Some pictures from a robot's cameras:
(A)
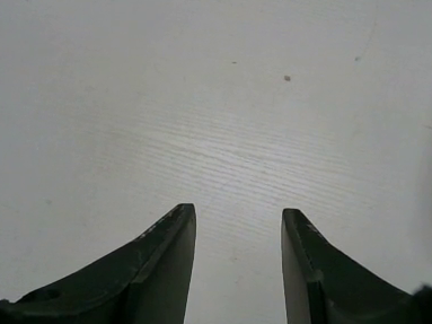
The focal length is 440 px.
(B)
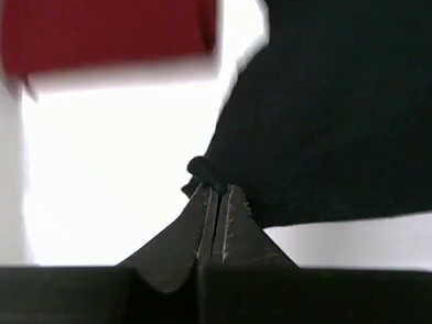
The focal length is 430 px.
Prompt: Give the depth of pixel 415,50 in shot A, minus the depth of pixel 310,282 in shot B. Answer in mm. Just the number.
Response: 393

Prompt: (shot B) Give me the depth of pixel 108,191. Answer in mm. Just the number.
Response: 423

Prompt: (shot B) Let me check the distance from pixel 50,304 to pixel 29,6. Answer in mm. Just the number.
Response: 479

